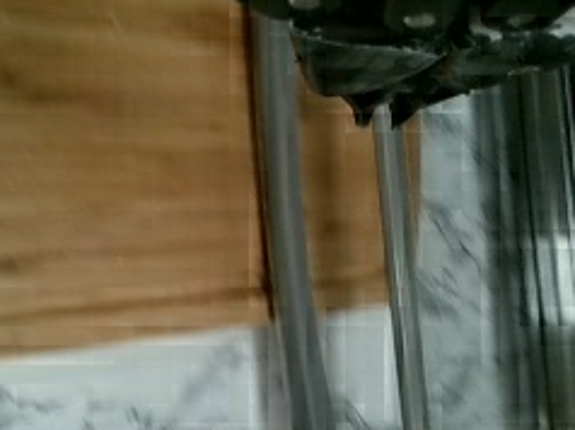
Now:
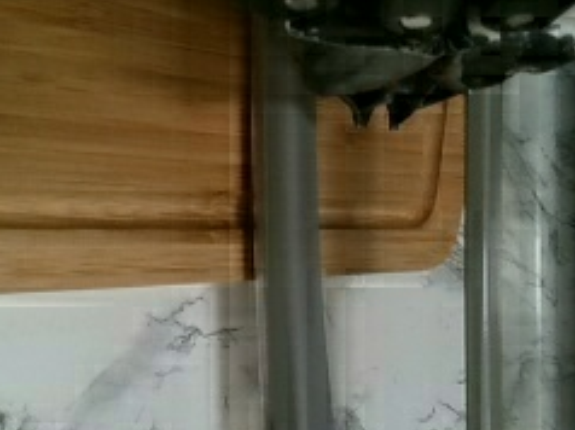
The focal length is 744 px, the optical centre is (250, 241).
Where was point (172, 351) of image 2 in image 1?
[229, 370]
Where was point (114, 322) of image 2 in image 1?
[193, 354]
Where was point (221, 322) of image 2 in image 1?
[256, 351]
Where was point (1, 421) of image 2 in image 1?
[136, 415]
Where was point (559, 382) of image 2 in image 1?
[499, 374]
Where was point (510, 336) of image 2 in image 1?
[455, 345]
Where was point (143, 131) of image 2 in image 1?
[203, 243]
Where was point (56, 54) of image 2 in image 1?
[154, 208]
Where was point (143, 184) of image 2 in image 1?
[205, 273]
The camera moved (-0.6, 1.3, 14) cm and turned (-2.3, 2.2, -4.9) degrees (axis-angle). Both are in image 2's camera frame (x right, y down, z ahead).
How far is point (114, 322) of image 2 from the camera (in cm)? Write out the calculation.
In image 1: (193, 354)
Lens distortion: small
Without the rotation = (193, 354) rotated by (2.3, -2.2, 4.9) degrees = (156, 318)
Shift in x = 156 − 114 = 42 px
Pixels from centre = 156 − 250 = -94 px
Depth = (focal length × move right − pixels from centre × move ahead) / shift = (744 × (-0.6) − (-94) × 14) / 42 = (-446.4 − (-1316)) / 42 = 869.6 / 42 = 20.7 cm
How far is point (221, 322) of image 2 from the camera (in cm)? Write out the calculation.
In image 1: (256, 351)
Lens distortion: small
Without the rotation = (256, 351) rotated by (2.3, -2.2, 4.9) degrees = (219, 320)
Shift in x = 219 − 221 = -2 px, too small to triangulate
Estimated depth ≈ 22.6 cm
